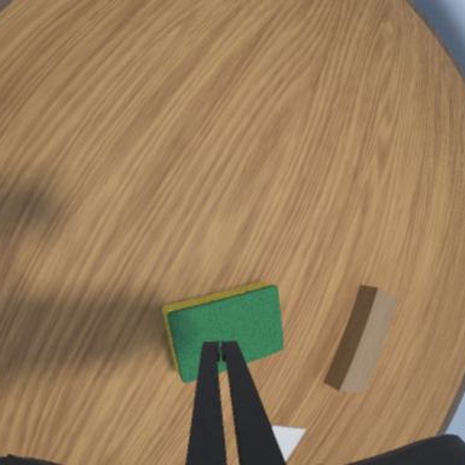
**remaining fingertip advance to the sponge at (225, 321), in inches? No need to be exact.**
around 3 inches

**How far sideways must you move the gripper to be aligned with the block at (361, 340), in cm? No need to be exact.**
right 17 centimetres

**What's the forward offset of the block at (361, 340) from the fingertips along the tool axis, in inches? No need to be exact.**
around 5 inches

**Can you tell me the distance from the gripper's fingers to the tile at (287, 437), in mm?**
around 244 millimetres

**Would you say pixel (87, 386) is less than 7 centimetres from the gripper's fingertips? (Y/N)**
N

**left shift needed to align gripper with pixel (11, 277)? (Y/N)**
Y

